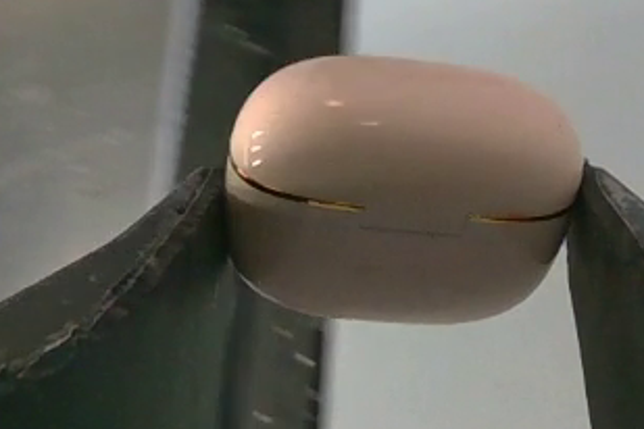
depth of the off-white capsule-shaped charging case = 127mm
the off-white capsule-shaped charging case physical width = 51mm
